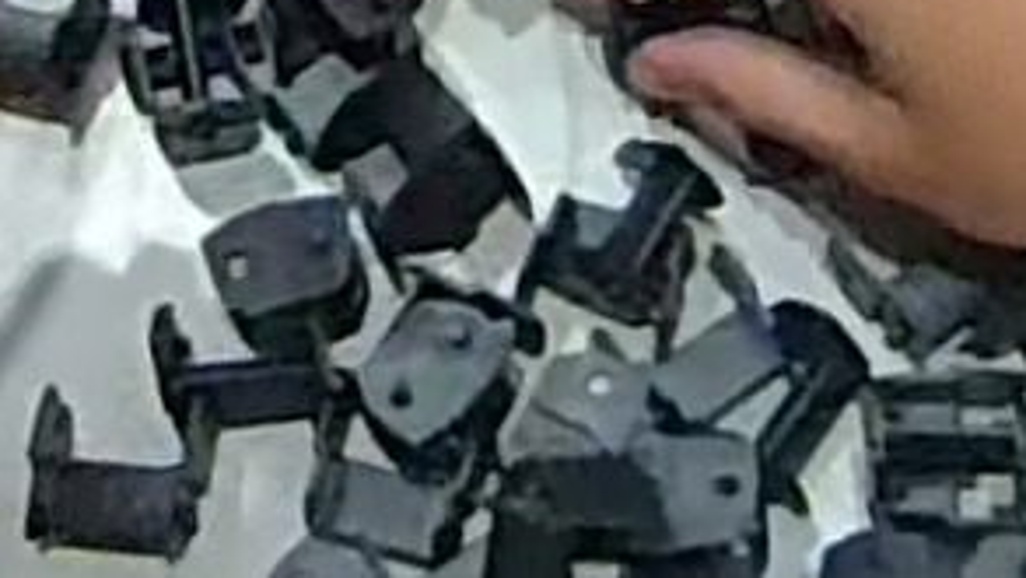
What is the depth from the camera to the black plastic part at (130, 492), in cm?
42.4
